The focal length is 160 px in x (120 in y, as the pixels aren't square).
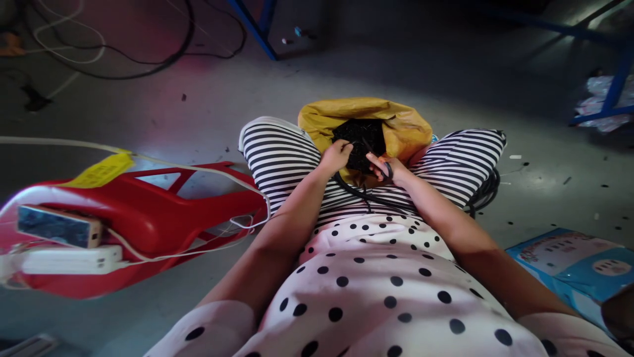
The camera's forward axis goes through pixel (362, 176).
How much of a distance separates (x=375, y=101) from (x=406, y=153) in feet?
0.837

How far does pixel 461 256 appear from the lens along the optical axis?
11.13 inches

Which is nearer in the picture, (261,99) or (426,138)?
(426,138)

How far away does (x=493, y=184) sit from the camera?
2.943 ft

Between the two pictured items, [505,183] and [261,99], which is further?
[505,183]

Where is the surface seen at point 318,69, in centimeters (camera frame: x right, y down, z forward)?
(-21.5, -69.0, 76.2)

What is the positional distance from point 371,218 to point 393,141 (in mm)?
444

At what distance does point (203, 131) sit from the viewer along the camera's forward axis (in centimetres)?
76.6

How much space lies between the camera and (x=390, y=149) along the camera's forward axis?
615mm

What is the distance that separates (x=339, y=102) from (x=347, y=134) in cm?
18.2

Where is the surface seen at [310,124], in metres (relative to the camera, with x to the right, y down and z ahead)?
(-0.181, -0.242, 0.549)

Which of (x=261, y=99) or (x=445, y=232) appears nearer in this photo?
(x=445, y=232)

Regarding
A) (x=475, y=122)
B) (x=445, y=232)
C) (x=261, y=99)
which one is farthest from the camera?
(x=475, y=122)

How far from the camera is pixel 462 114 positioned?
860 millimetres

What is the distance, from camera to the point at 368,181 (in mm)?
630

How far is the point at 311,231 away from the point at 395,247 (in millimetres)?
163

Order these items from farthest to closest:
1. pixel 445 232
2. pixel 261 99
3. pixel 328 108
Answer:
pixel 261 99 > pixel 328 108 > pixel 445 232

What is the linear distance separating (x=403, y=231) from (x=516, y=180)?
3.661ft

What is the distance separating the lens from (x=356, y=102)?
0.533m

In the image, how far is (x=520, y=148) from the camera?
934 mm

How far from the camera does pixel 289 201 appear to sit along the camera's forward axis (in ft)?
0.983

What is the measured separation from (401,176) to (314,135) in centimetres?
37.5

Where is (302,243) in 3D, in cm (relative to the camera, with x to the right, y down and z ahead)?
(-10.8, 16.0, 28.3)
